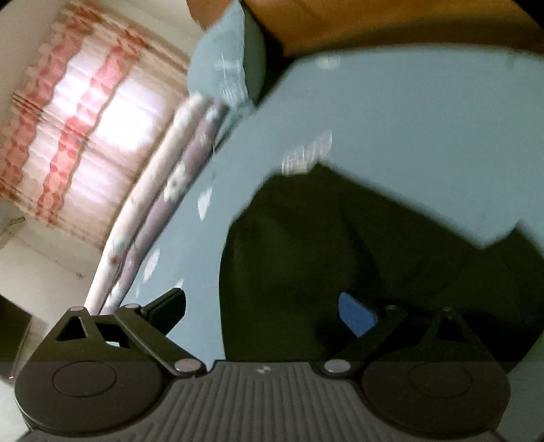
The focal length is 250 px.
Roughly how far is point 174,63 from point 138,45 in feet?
1.332

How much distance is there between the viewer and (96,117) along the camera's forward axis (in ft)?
5.795

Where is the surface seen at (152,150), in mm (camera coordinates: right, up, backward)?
(-1072, 790, -2124)

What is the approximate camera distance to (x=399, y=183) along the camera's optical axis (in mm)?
206

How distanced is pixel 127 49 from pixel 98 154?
1044 mm

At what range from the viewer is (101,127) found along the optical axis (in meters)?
1.836

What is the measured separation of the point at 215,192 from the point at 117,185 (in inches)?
82.54

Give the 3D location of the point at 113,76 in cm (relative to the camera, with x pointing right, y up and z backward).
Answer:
(-137.0, 141.6, -163.4)

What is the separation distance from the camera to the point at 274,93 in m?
0.674

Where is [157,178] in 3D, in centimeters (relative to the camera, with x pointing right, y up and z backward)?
(-42.6, 21.7, -91.6)

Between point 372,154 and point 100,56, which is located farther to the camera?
point 100,56

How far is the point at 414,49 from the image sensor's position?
0.264 meters

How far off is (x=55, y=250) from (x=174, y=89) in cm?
214.6

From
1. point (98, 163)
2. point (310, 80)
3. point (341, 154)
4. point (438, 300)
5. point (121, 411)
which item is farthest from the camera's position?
point (98, 163)

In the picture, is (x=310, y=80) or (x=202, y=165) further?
(x=202, y=165)

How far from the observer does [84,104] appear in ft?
5.442

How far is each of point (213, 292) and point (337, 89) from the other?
408 mm

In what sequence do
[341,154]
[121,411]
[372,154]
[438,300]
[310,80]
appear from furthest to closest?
[310,80] > [341,154] > [372,154] > [438,300] > [121,411]

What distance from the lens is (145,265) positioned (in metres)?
0.856

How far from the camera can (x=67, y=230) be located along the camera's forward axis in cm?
217.8

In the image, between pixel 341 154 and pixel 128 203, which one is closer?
pixel 341 154

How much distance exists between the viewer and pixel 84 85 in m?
1.566

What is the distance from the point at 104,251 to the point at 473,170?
1262 mm
